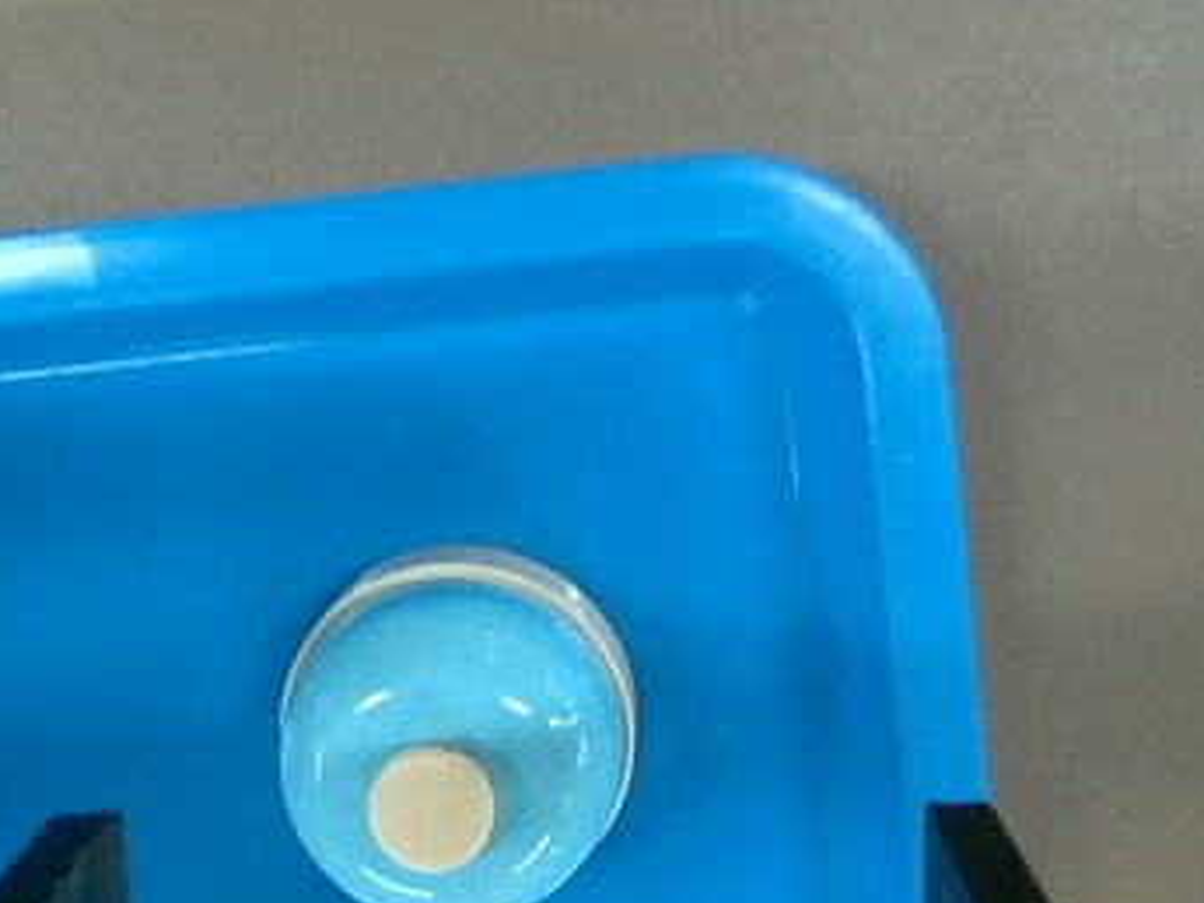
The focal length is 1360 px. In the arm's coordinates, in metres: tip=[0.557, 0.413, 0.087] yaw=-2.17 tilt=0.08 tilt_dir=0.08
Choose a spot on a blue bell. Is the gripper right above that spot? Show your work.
Blue bell: at (453, 740)
Spot straight below the gripper: (562, 679)
Gap right in the image ~ -0.017 m
Gap up in the image ~ -0.008 m
Image right, in the arm's axes = (cos(yaw), sin(yaw)) = (cos(-2.17), sin(-2.17)) = (-0.564, -0.826)
Image up, in the arm's axes = (-sin(yaw), cos(yaw)) = (0.826, -0.564)
Move = gap right * image right + gap up * image up = -0.017 * (-0.564, -0.826) + (-0.008) * (0.826, -0.564) = (0.003, 0.019) m
Target = tip + move = (0.557, 0.413) + (0.003, 0.019) = (0.560, 0.432) m
Distance to move = sqrt(0.003**2 + 0.019**2) = 0.019 m
Lined up (within 0.02 m)? 0.019 < 0.02, so yes
